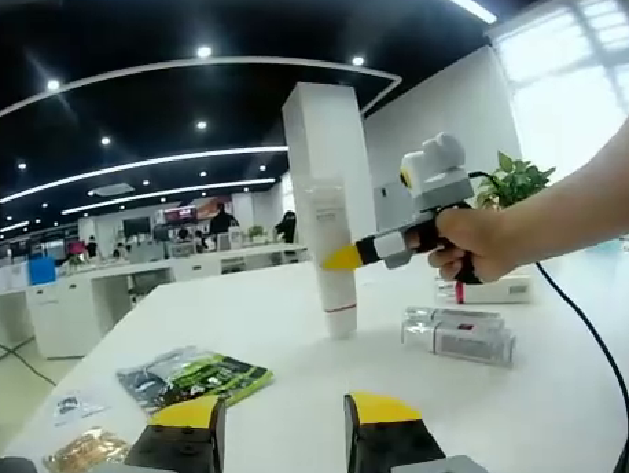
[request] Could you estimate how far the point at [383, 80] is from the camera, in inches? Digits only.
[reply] 125.0
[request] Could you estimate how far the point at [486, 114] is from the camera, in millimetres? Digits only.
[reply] 2270
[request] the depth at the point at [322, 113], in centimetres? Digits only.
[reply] 297.2
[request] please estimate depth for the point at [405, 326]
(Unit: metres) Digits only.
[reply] 0.301
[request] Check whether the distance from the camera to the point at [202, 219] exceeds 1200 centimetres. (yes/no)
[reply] No.
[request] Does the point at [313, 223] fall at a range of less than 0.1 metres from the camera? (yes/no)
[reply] No.
